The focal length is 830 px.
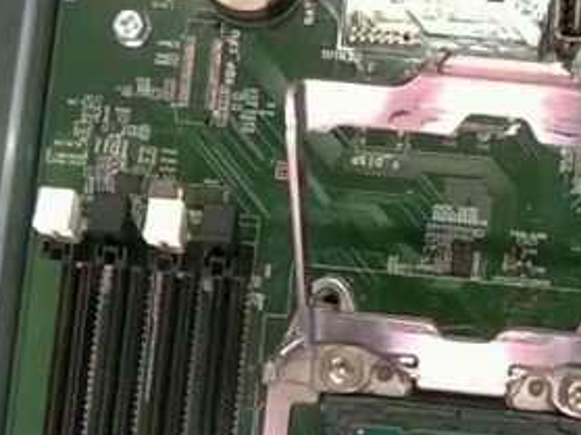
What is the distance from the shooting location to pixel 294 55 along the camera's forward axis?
17.1 centimetres

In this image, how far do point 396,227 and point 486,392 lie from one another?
0.04 meters

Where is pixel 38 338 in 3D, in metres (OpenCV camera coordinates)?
(-0.049, 0.024, 0.173)

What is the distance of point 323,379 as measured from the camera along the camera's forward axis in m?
0.16

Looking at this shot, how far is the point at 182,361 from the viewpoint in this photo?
0.17 m

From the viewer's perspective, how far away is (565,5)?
0.15 m

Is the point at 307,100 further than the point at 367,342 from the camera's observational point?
No

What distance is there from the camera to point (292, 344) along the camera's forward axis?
0.539ft

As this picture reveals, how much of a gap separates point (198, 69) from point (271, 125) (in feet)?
0.06

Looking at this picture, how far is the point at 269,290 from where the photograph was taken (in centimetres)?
16.8

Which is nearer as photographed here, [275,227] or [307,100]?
[307,100]

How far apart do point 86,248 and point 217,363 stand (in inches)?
1.32

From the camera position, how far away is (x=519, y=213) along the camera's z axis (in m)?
0.16

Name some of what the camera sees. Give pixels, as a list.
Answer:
- cover [486, 105]

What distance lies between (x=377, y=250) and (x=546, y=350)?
0.04m

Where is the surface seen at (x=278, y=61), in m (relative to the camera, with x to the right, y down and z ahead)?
(-0.002, -0.032, 0.172)

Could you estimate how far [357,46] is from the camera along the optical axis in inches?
6.67
